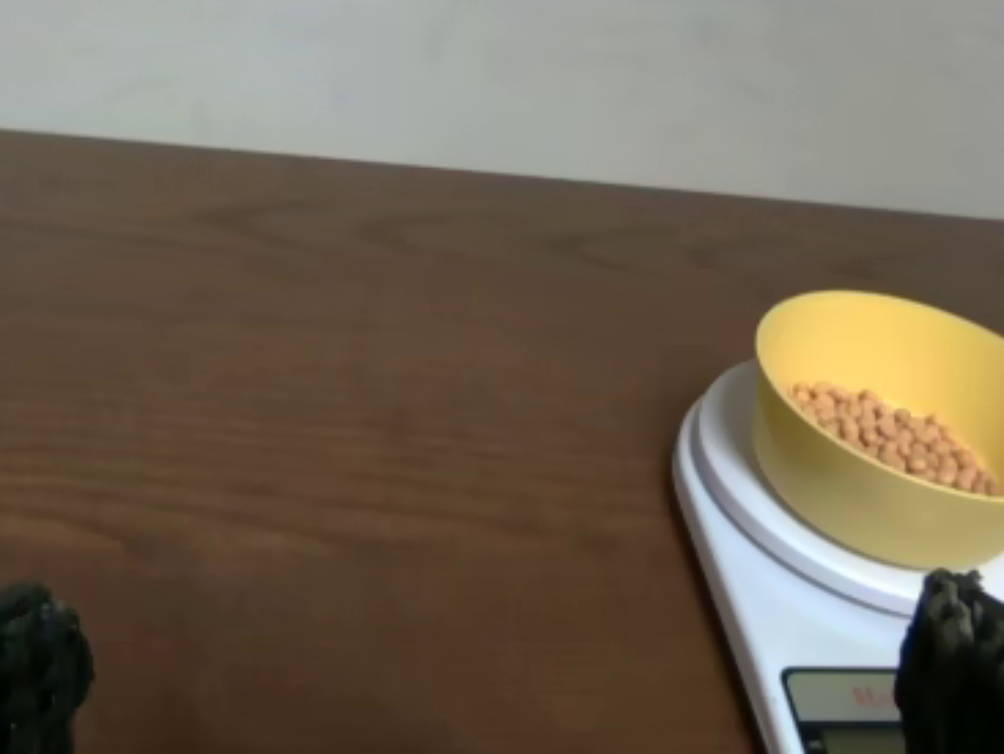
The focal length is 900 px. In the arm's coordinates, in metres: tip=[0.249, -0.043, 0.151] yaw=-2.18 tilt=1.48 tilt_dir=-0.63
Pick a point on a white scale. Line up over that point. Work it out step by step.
White scale: at (769, 568)
Going straight down, the gripper lands: below the picture
Error right in the picture ≈ 0.117 m
Error up in the picture ≈ 0.154 m
Picture right, in the arm's axes = (cos(yaw), sin(yaw)) = (cos(-2.18), sin(-2.18)) = (-0.572, -0.820)
Picture up, in the arm's axes = (-sin(yaw), cos(yaw)) = (0.820, -0.572)
Move = error right · picture right + error up · picture up = 0.117 · (-0.572, -0.820) + 0.154 · (0.820, -0.572) = (0.059, -0.184) m
Goal = tip + move = (0.249, -0.043) + (0.059, -0.184) = (0.308, -0.227) m
Length of the move = √(0.059² + (-0.184)²) = 0.193 m
Lined up to begin with (within 0.02 m)? 0.193 ≥ 0.02, so no
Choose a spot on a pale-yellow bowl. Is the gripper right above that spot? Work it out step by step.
Pale-yellow bowl: at (931, 426)
Going straight down, the gripper lands: below the picture
Error right in the picture ≈ 0.193 m
Error up in the picture ≈ 0.219 m
Picture right, in the arm's axes = (cos(yaw), sin(yaw)) = (cos(-2.18), sin(-2.18)) = (-0.572, -0.820)
Picture up, in the arm's axes = (-sin(yaw), cos(yaw)) = (0.820, -0.572)
Move = error right · picture right + error up · picture up = 0.193 · (-0.572, -0.820) + 0.219 · (0.820, -0.572) = (0.069, -0.284) m
Goal = tip + move = (0.249, -0.043) + (0.069, -0.284) = (0.318, -0.327) m
Length of the move = √(0.069² + (-0.284)²) = 0.292 m
Lined up (within 0.02 m)? 0.292 ≥ 0.02, so no
